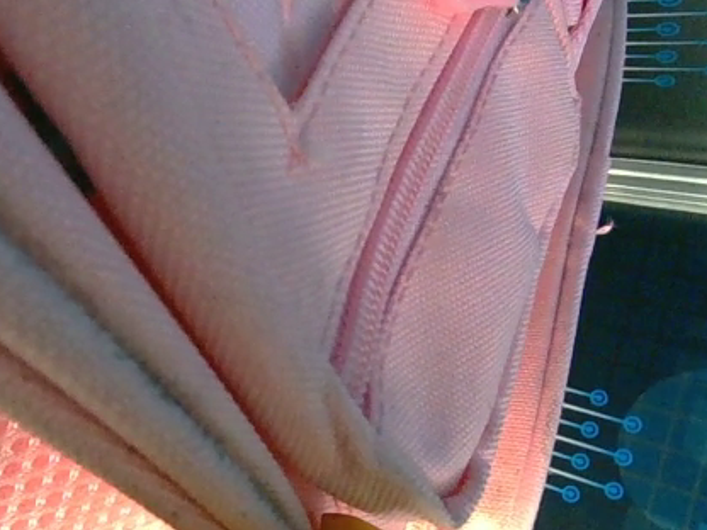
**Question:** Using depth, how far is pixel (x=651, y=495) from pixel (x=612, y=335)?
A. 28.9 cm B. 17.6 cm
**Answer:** B. 17.6 cm

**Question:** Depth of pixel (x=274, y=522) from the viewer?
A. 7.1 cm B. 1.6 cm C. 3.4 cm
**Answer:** A. 7.1 cm

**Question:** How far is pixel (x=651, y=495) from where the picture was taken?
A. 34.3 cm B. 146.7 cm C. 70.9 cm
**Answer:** C. 70.9 cm

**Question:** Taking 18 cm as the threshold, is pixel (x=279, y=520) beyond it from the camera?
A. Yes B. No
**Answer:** B. No

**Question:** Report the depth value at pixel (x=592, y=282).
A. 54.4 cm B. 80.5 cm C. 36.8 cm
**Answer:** B. 80.5 cm

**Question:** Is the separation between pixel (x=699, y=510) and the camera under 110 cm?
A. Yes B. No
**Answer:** A. Yes

